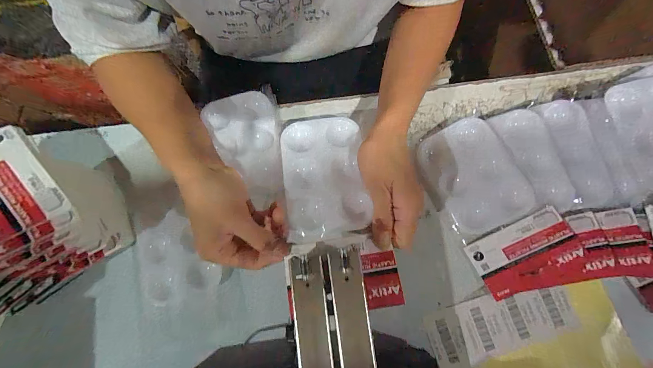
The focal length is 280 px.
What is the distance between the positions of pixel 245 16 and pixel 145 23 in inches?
4.36

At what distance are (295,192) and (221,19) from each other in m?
0.18

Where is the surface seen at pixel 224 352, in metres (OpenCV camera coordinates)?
(-0.107, 0.178, 0.297)

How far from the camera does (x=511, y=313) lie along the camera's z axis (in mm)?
307

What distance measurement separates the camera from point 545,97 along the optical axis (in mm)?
364

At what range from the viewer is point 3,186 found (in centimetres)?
22.9

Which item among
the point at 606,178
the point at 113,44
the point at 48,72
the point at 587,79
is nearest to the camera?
the point at 113,44

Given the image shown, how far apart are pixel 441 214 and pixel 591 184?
0.16 meters

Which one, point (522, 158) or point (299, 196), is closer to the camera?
point (299, 196)

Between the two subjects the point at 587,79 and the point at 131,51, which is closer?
the point at 131,51

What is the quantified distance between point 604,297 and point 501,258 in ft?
0.40

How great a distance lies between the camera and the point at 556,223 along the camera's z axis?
0.971 ft

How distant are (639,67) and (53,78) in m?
0.93

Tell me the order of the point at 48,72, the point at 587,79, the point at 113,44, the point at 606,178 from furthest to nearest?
the point at 48,72
the point at 587,79
the point at 606,178
the point at 113,44

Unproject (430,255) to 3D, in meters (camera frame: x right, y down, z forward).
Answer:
(0.120, 0.082, 0.324)

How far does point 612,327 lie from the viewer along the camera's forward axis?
0.985 feet

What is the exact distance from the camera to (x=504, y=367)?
0.29 metres

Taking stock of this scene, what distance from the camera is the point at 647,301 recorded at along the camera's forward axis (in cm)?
30.4

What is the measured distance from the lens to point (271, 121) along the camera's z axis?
1.084 ft

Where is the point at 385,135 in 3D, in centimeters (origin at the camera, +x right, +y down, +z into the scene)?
(5.3, -4.4, 25.6)

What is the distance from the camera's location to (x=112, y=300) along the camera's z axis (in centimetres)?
31.6

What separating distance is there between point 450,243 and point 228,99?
12.10 inches
